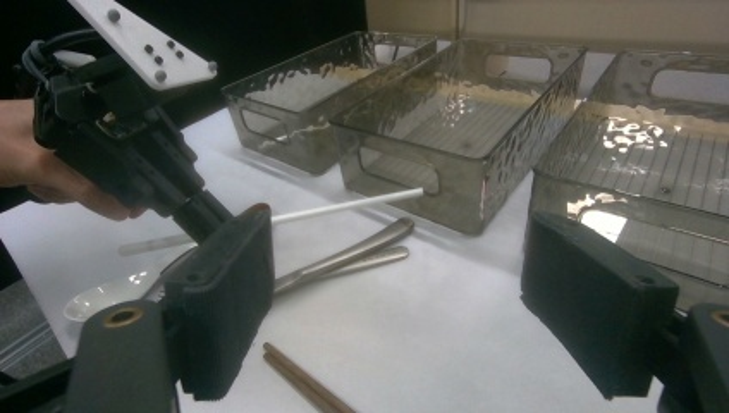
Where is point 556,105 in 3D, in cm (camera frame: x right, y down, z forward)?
(18.8, -9.8, 36.3)

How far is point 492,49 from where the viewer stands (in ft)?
1.52

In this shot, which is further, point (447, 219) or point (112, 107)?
point (447, 219)

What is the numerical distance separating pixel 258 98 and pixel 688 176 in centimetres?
47.1

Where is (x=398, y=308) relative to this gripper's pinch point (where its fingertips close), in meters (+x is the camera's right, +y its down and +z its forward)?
(0.015, 0.066, 0.152)

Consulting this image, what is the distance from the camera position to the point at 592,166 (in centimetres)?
35.8

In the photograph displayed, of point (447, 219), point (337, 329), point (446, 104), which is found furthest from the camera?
point (446, 104)

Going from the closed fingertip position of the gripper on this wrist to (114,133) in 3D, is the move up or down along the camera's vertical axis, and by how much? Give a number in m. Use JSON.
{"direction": "up", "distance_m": 0.050}

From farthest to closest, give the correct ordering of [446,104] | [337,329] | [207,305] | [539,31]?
[539,31]
[446,104]
[337,329]
[207,305]

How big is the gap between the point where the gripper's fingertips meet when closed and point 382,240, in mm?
199

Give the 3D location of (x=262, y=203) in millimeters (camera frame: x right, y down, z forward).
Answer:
(-103, -3, 379)

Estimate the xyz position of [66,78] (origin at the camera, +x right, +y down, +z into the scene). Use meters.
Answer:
(-0.172, -0.074, 0.214)

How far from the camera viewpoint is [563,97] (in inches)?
14.77

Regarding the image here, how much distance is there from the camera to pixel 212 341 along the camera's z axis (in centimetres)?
6.9

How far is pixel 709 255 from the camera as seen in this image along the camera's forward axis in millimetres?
258

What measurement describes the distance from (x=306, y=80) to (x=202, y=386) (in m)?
0.53

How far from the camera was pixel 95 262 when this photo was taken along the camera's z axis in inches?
13.83

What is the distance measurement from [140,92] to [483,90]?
411 mm

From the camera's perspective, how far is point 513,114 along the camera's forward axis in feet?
1.50

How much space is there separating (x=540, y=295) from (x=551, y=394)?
0.15 meters

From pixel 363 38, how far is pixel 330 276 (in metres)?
0.43

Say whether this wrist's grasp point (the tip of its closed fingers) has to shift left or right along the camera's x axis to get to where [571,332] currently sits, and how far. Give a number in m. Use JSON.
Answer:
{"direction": "right", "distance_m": 0.037}

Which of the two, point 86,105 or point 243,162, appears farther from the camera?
point 243,162

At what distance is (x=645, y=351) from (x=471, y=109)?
450mm

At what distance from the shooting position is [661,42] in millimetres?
637

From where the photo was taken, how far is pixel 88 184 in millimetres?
233

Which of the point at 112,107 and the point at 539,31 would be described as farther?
the point at 539,31
